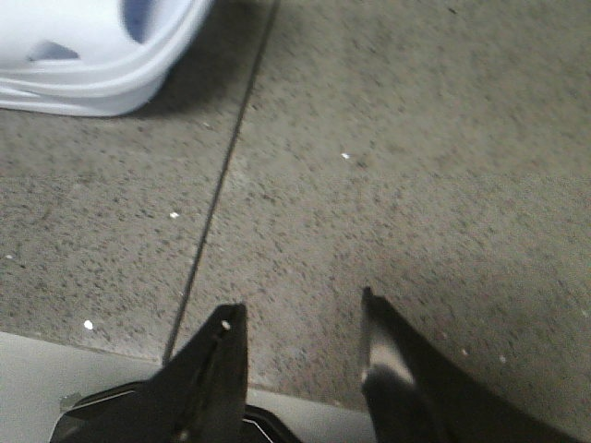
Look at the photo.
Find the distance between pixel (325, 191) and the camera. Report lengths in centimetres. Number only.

28.1

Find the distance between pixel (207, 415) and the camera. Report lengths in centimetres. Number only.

8.0

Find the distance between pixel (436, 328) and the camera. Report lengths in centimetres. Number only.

25.2

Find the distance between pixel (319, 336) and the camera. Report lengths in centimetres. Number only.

25.4

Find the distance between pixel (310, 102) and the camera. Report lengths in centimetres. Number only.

30.1

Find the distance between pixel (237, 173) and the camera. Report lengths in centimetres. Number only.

28.9

